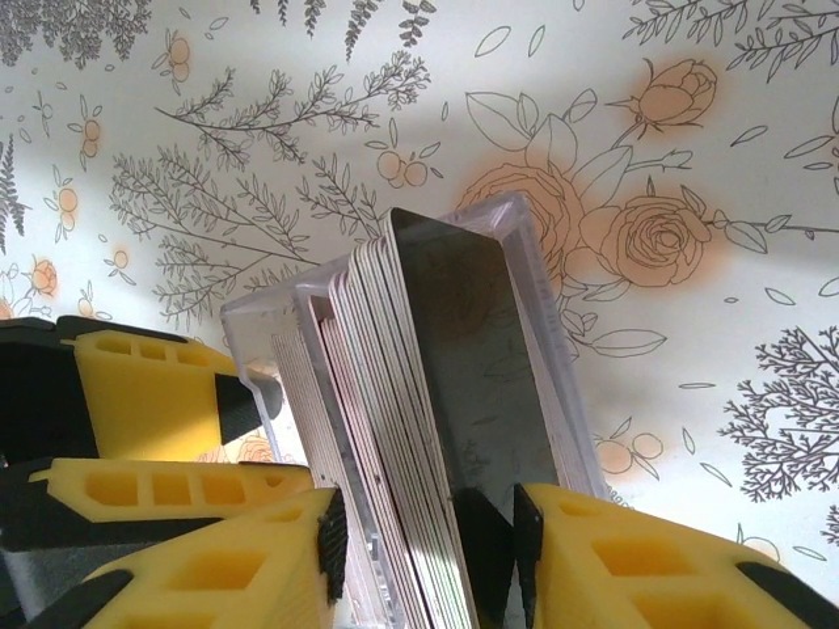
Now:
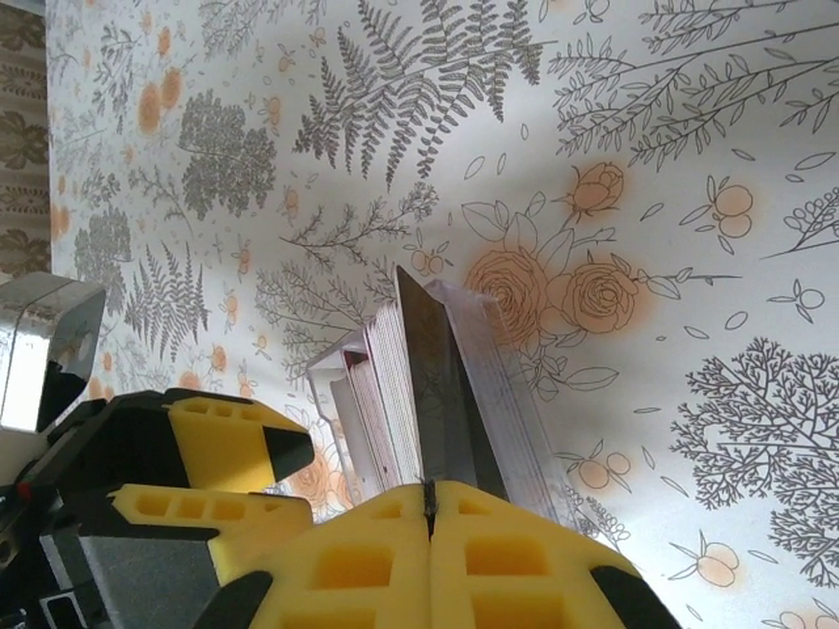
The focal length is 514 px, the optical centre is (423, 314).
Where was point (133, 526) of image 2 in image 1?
moved
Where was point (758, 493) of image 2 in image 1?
[819, 486]
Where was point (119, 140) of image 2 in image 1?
out of view
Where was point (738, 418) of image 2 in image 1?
[813, 402]
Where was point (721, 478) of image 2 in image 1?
[777, 468]
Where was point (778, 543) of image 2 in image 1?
[831, 539]
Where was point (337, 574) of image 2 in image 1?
on the gripper
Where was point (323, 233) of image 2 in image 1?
[232, 111]
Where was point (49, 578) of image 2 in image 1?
out of view
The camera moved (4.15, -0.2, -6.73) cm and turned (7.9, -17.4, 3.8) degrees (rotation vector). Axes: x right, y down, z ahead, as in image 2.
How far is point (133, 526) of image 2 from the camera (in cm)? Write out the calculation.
Match in image 1: it moved, so can't triangulate
Estimated depth: about 15.1 cm
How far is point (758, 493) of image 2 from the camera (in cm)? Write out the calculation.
Match in image 1: (819, 486)
Lens distortion: small
Corrected for the turn = (819, 486) rotated by (-7.9, 17.4, -3.8) degrees = (1229, 613)
Shift in x = 1229 - 758 = 471 px
Pixels from centre = 1229 - 423 = 806 px
Depth = (focal length * move right - pixels from centre * move ahead) / shift = (514 * 4.15 - 806 * (-6.73)) / 471 = (2133.1 - (-5424.38)) / 471 = 7557.48 / 471 = 16.0 cm
